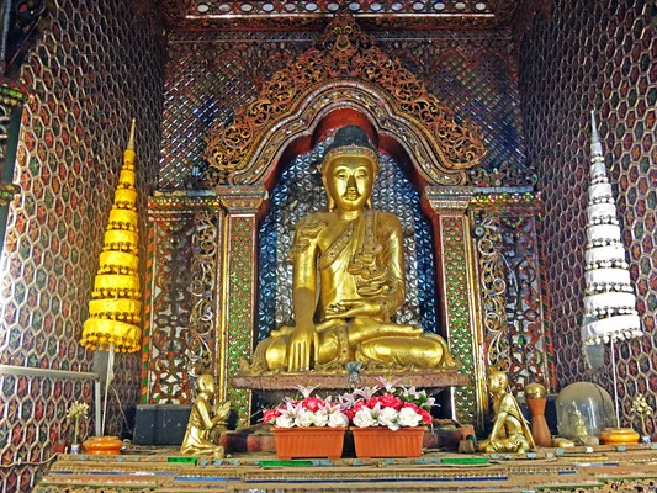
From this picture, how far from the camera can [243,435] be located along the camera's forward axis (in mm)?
4471

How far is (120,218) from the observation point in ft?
15.1

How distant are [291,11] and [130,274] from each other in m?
3.33

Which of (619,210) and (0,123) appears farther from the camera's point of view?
(619,210)

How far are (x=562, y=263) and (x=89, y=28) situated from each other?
4061 mm

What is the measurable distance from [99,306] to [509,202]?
3.51 meters

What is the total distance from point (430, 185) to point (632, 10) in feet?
6.71

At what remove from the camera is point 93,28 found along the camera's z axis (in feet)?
15.7

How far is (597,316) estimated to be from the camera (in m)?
4.23

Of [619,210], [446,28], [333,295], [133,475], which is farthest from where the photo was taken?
[446,28]

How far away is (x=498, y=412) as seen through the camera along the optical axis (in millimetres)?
3945

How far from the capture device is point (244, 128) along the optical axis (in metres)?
5.66

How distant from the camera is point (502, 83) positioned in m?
6.43

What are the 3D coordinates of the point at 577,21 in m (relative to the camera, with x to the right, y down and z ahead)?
(1.93, -1.75, 5.02)

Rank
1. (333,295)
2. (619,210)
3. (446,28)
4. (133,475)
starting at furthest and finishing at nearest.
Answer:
(446,28), (333,295), (619,210), (133,475)

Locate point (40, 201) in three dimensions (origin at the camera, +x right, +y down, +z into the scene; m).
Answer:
(-1.71, -0.27, 3.90)

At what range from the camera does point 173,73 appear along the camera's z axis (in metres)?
6.50

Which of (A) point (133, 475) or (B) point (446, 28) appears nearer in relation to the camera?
(A) point (133, 475)

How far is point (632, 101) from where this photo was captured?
13.8ft

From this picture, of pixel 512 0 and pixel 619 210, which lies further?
pixel 512 0

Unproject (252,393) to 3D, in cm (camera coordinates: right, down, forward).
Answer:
(-60, 116, 514)

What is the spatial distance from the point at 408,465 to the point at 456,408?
68.3 inches

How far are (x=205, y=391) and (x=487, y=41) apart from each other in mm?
4552
